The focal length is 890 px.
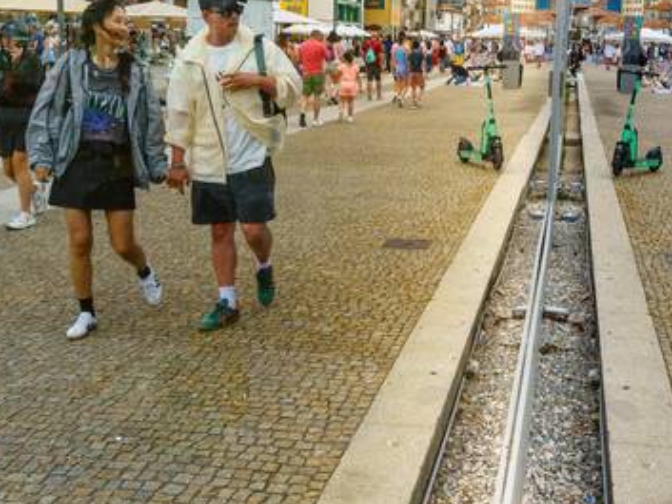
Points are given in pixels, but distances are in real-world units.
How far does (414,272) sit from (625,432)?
2721 millimetres

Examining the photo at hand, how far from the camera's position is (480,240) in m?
7.12

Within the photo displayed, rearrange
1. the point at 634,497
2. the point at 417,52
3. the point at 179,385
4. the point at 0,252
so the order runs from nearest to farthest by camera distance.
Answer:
the point at 634,497 → the point at 179,385 → the point at 0,252 → the point at 417,52

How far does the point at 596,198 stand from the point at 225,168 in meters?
5.53

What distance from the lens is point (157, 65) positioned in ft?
105

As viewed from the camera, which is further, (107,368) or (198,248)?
(198,248)

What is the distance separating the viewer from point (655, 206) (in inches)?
350

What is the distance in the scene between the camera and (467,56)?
130 ft

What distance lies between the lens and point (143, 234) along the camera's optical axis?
7490 mm

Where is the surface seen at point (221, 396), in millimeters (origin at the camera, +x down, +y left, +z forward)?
(634, 493, 4140)

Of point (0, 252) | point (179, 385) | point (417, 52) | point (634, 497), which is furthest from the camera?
point (417, 52)

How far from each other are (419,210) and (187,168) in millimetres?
3836

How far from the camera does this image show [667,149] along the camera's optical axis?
13.8 m

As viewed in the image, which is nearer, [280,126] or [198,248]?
[280,126]

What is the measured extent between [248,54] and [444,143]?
9.27 meters

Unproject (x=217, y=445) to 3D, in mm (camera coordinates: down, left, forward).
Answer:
(747, 446, 3646)

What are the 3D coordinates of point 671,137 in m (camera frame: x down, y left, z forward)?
(-2.06, -6.07, 15.55)

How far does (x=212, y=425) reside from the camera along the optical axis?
384 cm

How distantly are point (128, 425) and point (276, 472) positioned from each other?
0.79m

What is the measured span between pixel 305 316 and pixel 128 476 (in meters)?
1.97

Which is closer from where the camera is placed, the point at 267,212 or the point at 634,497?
the point at 634,497

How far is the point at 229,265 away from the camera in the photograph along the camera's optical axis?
5066mm

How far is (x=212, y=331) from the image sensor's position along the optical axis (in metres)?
5.04
